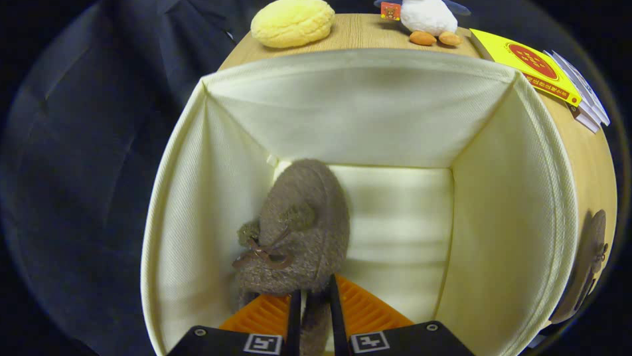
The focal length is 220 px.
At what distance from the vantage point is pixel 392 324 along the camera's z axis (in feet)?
0.23

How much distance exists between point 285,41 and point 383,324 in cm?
44.2

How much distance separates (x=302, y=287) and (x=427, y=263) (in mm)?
148

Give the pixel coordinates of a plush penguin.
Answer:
(423, 5)

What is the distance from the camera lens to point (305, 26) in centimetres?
29.2

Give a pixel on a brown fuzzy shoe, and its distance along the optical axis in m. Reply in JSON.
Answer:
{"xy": [301, 231], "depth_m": 0.151}

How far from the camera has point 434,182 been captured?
21.7 centimetres

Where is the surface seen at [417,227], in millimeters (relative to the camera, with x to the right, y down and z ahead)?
(108, 58, 207)

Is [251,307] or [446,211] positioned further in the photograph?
[446,211]

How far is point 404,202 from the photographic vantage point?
218 millimetres

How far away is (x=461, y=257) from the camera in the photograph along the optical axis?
158mm

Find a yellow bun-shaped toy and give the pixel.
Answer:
(292, 22)

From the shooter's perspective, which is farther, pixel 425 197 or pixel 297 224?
pixel 425 197

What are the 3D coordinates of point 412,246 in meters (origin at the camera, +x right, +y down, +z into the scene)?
(0.101, 0.080, 0.201)

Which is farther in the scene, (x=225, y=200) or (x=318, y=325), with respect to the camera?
(x=225, y=200)

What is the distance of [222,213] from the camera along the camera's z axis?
14.6 centimetres

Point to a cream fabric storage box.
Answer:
(363, 109)

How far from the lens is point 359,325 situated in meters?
0.07

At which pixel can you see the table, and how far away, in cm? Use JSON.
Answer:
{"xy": [357, 32], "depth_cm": 34.8}

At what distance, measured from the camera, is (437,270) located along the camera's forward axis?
0.18m

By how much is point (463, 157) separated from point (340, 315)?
0.611 feet

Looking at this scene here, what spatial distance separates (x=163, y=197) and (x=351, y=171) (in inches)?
7.32
